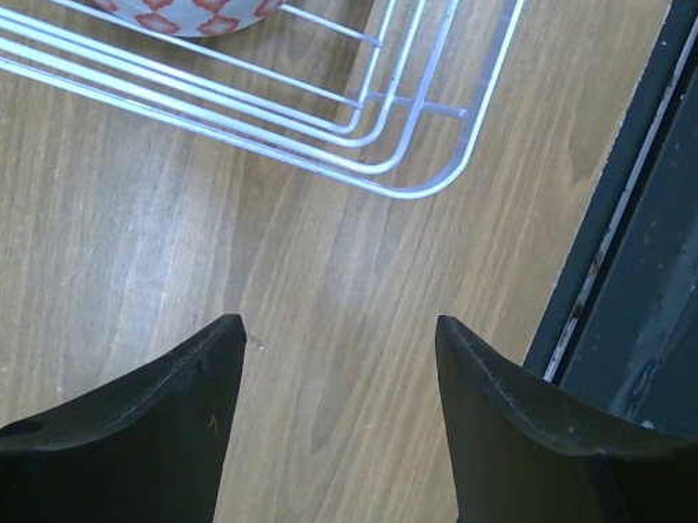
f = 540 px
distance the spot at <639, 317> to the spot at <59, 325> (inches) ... 13.4
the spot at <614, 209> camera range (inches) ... 12.8
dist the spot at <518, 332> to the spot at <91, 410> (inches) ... 11.2
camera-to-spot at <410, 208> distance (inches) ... 11.5
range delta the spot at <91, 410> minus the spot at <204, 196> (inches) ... -7.4
